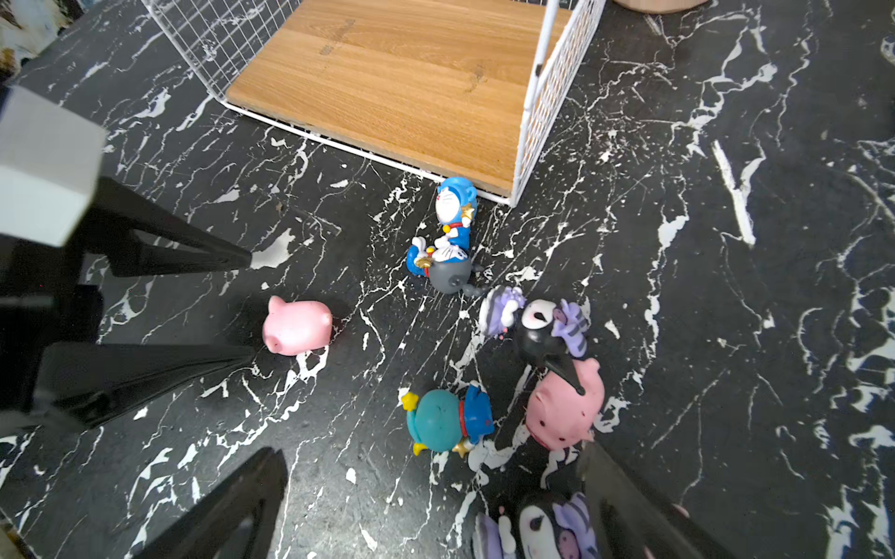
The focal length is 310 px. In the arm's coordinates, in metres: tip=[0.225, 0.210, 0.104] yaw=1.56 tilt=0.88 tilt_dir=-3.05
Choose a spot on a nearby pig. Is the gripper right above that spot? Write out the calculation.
Nearby pig: at (564, 411)
Going straight down, the gripper lands at: (453, 448)
Offset right in the picture ~ 0.058 m
Offset up in the picture ~ 0.017 m
Picture right, in the arm's axes = (cos(yaw), sin(yaw)) = (cos(1.56), sin(1.56)) = (0.011, 1.000)
Picture up, in the arm's axes = (-sin(yaw), cos(yaw)) = (-1.000, 0.011)
Move = offset right * picture right + offset up * picture up = 0.058 * (0.011, 1.000) + 0.017 * (-1.000, 0.011) = (-0.016, 0.058) m
Target = tip + move = (0.225, 0.210) + (-0.016, 0.058) = (0.209, 0.268) m
Length of the move = sqrt((-0.016)**2 + 0.058**2) = 0.060 m
Lined up (within 0.02 m)? 0.060 >= 0.02, so no
